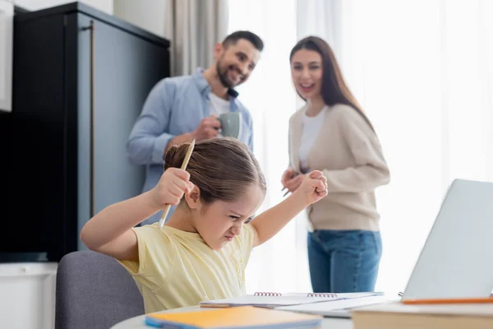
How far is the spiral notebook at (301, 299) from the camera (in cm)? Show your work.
Endpoints: (200, 306), (380, 293)
True size: about 27.1 cm
Size in the image = sqrt((380 - 200)^2 + (306 - 293)^2) = 180 px
Focal length: about 590 px
Distance = focal length * true size / size in the image = 590 * 27.1 / 180 = 88.8 cm
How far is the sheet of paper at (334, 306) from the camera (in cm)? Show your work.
Endpoints: (281, 310), (393, 298)
True size: about 15.5 cm
Size in the image = sqrt((393 - 281)^2 + (310 - 298)^2) = 113 px
Distance = focal length * true size / size in the image = 590 * 15.5 / 113 = 80.9 cm
